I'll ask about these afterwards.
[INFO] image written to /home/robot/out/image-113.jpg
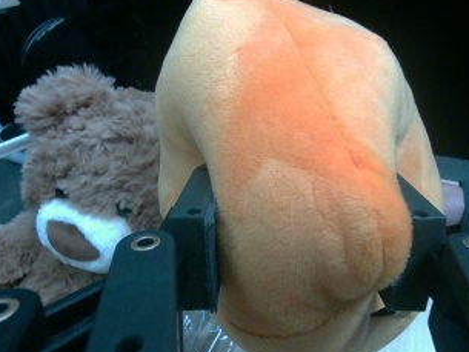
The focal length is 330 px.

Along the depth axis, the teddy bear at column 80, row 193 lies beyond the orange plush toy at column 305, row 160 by 0.119 m.
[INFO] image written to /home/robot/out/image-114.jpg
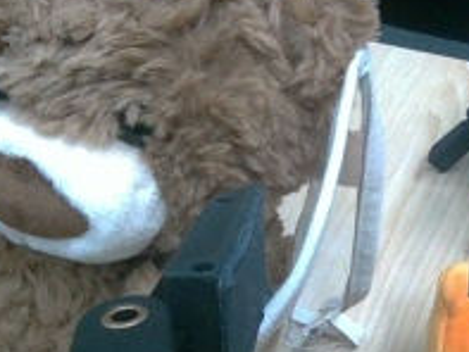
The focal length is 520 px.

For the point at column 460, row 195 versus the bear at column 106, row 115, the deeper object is the point at column 460, row 195.
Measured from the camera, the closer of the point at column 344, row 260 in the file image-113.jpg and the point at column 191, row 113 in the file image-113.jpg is the point at column 344, row 260 in the file image-113.jpg.
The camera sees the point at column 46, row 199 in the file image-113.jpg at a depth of 0.207 m.
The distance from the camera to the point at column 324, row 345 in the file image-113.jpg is 0.082 m.
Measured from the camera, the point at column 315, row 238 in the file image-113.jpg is 0.073 m away.
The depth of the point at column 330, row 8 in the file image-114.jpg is 0.150 m.
